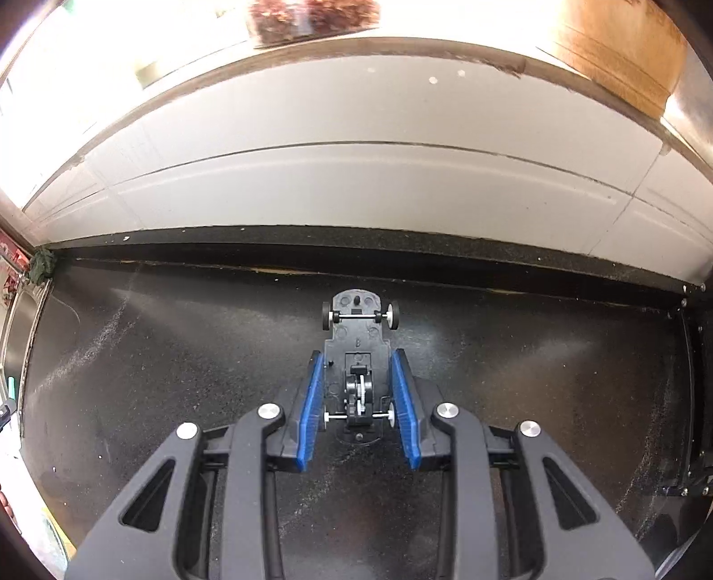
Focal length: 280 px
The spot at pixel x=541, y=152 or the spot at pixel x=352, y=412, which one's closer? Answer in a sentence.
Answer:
I'd say the spot at pixel x=352, y=412.
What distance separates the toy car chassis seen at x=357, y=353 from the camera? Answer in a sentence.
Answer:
That's 4.8 inches.
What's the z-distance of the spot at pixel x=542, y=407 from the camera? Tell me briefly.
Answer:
Roughly 6.0 inches from the viewpoint.
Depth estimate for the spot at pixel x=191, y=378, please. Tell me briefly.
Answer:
7.4 inches from the camera.
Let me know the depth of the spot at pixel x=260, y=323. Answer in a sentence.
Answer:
The spot at pixel x=260, y=323 sits about 8.1 inches away.
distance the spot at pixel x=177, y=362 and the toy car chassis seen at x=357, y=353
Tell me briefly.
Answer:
Estimated: 6.9 inches.
